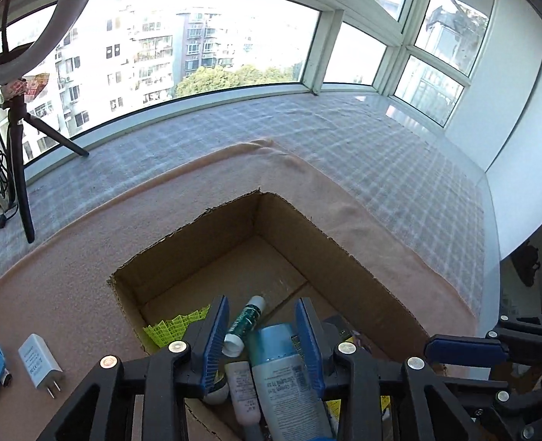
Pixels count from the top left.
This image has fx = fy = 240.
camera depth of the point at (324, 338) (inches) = 3.2
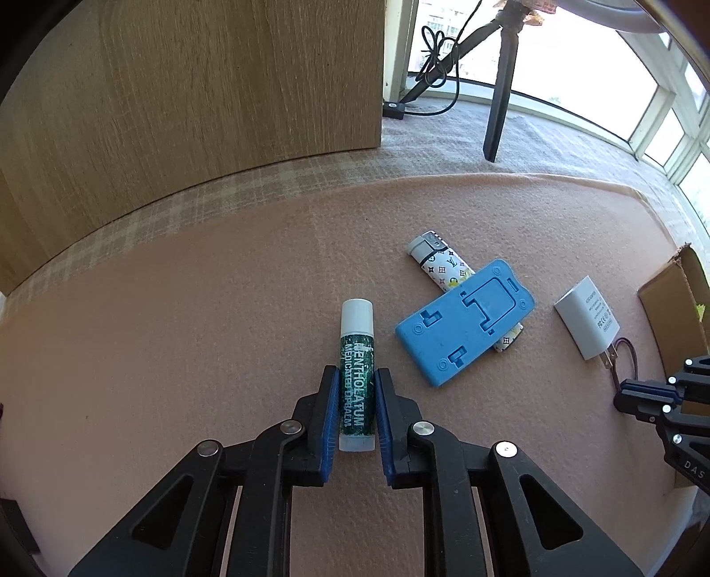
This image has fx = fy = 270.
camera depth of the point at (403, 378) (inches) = 5.1
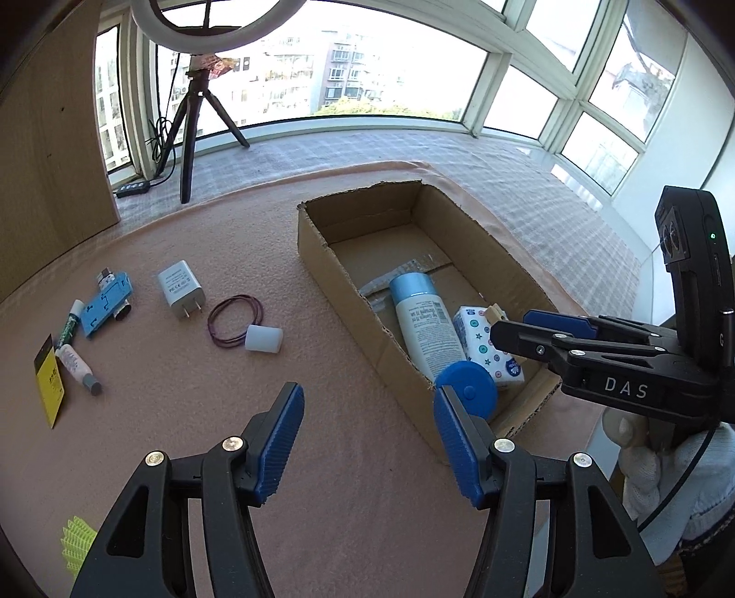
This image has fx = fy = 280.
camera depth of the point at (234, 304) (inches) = 9.6
